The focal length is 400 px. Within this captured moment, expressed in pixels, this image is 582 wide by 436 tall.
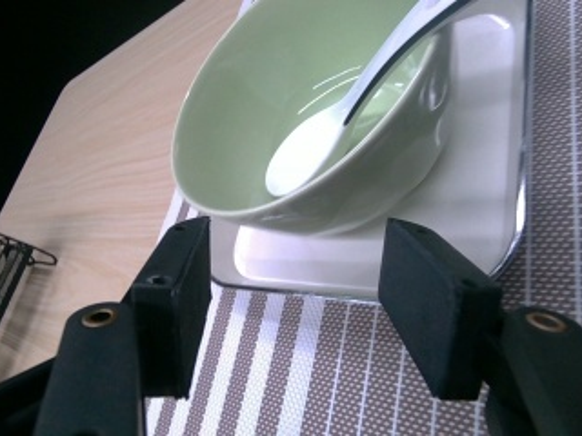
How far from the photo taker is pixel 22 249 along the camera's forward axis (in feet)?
1.199

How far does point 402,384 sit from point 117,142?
37.9 cm

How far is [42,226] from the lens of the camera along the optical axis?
455 millimetres

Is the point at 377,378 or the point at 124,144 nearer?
the point at 377,378

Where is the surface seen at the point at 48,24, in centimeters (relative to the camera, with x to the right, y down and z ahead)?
(-77.5, -62.0, 119.2)

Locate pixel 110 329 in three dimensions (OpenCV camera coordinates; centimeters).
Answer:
(-2.9, 1.8, 6.1)

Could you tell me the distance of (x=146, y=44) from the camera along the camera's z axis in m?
0.492

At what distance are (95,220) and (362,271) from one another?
29.2 centimetres

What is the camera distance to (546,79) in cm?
16.1

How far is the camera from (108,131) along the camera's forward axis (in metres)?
0.446

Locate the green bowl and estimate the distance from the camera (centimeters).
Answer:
[253,102], 19.9 centimeters

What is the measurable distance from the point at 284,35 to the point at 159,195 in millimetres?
172

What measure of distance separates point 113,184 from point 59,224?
10.8 cm

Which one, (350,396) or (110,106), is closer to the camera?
(350,396)

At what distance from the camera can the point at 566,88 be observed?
0.508 feet

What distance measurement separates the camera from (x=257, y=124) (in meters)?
0.202

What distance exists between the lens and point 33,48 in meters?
1.163

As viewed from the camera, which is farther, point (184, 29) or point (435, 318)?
point (184, 29)
